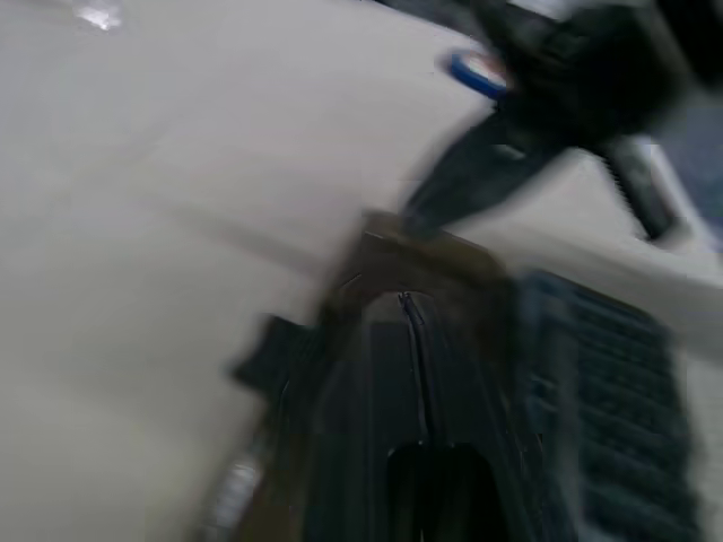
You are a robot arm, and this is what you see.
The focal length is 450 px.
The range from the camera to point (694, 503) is 0.163 metres.
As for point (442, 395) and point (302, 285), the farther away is point (302, 285).
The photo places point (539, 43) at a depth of 0.152 metres.
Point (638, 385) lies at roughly 0.196 metres from the camera.
